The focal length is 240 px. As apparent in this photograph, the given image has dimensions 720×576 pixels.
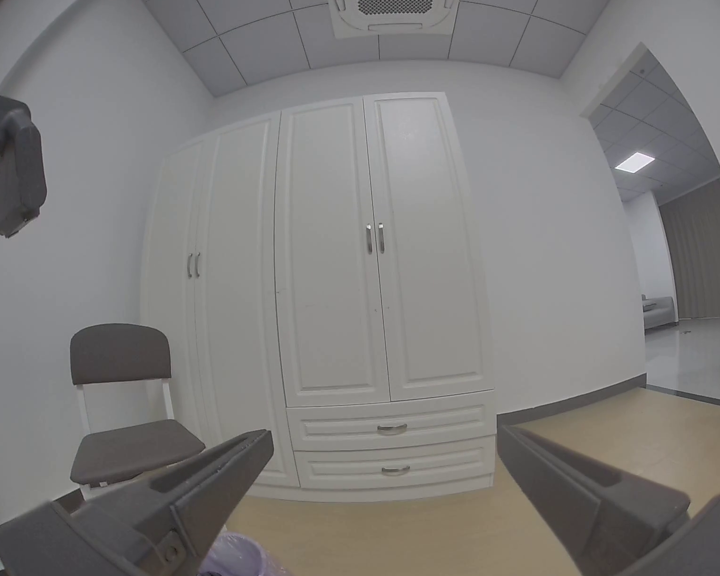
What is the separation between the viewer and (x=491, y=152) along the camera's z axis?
1477 millimetres

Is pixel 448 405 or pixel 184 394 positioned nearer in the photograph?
pixel 448 405

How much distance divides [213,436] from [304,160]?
125.7cm

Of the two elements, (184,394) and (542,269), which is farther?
(542,269)

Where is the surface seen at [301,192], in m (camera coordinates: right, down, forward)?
(-0.239, -0.392, 0.970)

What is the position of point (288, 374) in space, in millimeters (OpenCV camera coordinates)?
(-274, 321, 874)

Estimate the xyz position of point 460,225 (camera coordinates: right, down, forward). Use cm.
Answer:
(38.0, -24.2, 88.0)

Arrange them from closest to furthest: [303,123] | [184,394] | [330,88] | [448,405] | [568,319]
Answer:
[448,405], [184,394], [303,123], [568,319], [330,88]

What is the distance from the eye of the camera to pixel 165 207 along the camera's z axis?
1.06m

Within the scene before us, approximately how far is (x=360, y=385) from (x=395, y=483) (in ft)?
1.40

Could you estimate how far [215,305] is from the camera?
0.95m

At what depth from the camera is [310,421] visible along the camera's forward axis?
2.740 ft

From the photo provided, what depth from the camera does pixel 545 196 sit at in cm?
139.0

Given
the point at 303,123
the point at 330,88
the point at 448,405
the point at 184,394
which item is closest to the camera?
the point at 448,405

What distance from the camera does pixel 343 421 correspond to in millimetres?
821

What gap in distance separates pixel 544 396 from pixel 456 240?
48.30 inches

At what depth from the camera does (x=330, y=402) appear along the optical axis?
841mm

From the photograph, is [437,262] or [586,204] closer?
[437,262]

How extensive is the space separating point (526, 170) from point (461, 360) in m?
1.50

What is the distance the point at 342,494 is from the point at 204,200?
4.668 feet

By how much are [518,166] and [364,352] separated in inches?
65.46

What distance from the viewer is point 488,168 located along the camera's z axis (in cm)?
146.0

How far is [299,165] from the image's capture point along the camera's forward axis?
0.99 metres
